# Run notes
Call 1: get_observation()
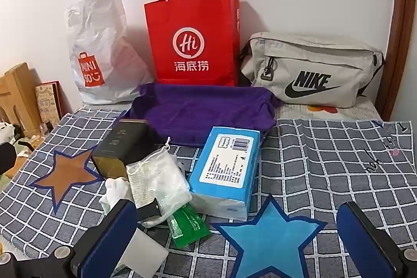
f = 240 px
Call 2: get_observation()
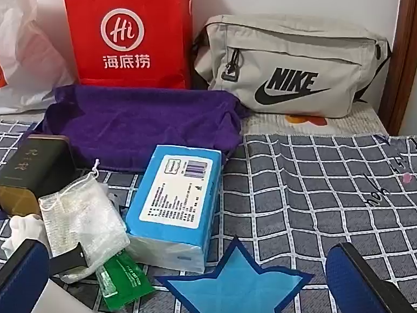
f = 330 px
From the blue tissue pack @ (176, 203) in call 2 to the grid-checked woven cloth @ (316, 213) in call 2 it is 187 millimetres.
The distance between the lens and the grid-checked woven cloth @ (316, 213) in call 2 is 406 millimetres.
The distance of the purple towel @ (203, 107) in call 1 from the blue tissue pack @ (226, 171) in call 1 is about 283 millimetres.
